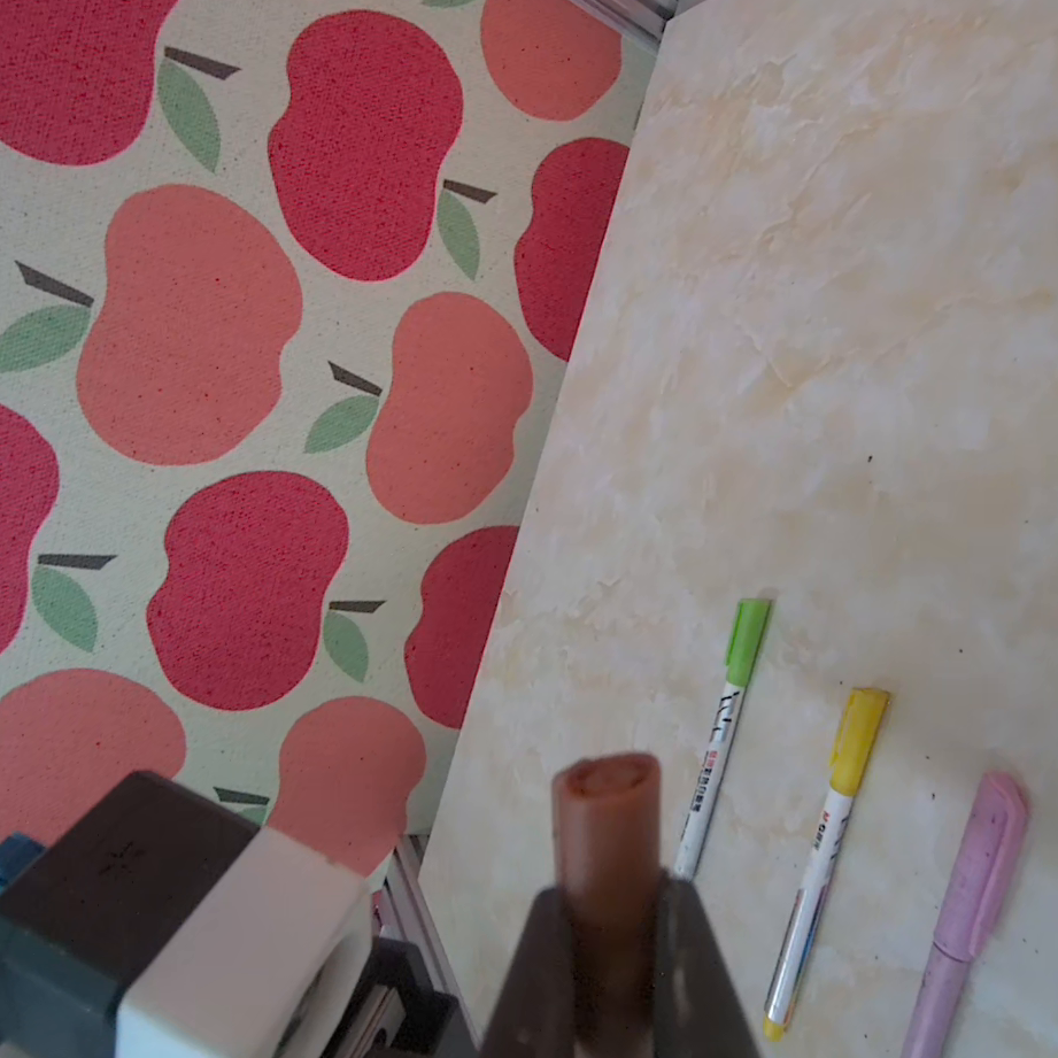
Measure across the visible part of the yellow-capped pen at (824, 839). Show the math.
Actual size ~ 14.1 cm
Edge pixels: (765, 1032), (871, 689)
Apparent size = sqrt((871 - 765)**2 + (1032 - 689)**2) = 359 px
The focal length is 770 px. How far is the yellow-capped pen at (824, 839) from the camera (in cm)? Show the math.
Depth = focal length * actual size / apparent size = 770 * 14.1 / 359 = 30.2 cm
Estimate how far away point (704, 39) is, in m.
0.565
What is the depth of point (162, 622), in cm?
58.5
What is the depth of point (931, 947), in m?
0.277
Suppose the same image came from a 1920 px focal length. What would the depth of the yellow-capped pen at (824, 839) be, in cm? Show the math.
Depth = focal length * actual size / apparent size = 1920 * 14.1 / 359 = 75.4 cm
